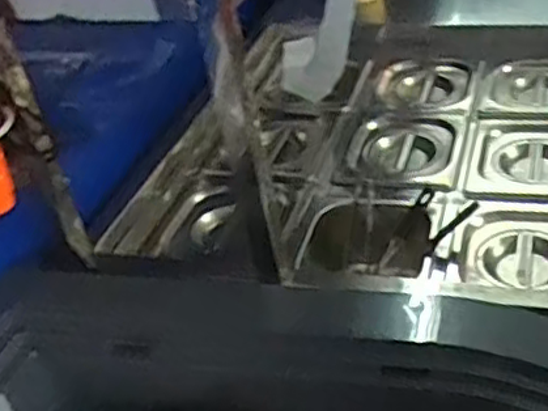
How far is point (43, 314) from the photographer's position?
727mm

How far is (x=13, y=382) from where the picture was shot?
72.7 cm

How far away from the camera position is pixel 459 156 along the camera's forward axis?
1.052 m

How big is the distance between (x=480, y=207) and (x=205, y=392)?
382 mm

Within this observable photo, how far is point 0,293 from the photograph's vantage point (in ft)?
2.377

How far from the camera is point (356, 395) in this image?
2.145 feet

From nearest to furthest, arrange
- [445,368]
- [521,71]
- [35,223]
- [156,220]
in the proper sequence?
[445,368] → [35,223] → [156,220] → [521,71]

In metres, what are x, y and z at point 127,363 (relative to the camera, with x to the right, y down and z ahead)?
(-0.131, 0.142, 0.720)

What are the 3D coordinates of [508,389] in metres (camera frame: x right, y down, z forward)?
(0.186, 0.147, 0.608)

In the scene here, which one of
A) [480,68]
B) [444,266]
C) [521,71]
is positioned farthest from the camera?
[480,68]

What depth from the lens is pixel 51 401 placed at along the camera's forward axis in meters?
0.734

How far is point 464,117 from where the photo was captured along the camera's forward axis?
1054 millimetres

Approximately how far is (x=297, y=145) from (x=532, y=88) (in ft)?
1.294

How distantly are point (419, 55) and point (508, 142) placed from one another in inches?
15.59

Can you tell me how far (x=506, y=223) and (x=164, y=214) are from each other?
1.355ft

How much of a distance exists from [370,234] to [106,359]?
0.364 m

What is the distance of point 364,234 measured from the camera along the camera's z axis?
0.949 meters

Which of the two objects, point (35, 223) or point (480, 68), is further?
point (480, 68)

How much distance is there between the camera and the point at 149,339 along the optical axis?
71.3 cm

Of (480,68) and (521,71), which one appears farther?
(480,68)

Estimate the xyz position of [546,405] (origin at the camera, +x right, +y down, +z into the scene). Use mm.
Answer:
(217, 160, 607)

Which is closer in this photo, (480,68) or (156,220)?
(156,220)

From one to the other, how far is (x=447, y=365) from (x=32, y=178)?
405 millimetres
